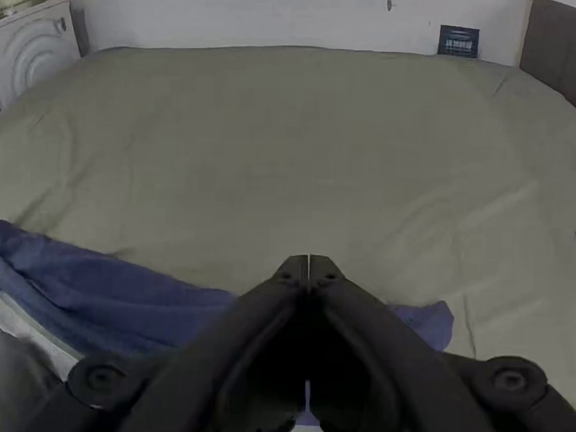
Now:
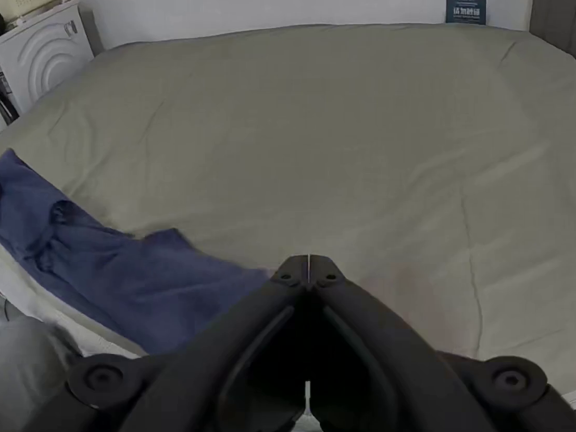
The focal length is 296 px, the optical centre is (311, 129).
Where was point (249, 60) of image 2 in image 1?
[240, 77]
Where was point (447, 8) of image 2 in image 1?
[440, 40]
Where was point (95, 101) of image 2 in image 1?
[78, 103]
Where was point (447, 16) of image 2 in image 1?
[439, 48]
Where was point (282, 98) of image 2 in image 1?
[273, 120]
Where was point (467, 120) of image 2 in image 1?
[460, 155]
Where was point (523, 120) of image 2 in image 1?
[514, 157]
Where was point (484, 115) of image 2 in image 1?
[475, 150]
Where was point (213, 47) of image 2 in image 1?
[203, 60]
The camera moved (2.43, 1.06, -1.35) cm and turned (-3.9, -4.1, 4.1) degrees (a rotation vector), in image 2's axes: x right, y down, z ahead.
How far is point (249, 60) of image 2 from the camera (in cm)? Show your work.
In image 1: (240, 77)
Lens distortion: small
Without the rotation = (240, 77) rotated by (3.9, 4.1, -4.1) degrees = (257, 61)
Shift in x = 257 - 249 = 8 px, too small to triangulate
Estimated depth ≈ 87.8 cm
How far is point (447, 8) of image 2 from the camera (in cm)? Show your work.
In image 1: (440, 40)
Lens distortion: too large to triangulate
Estimated depth ≈ 107.0 cm
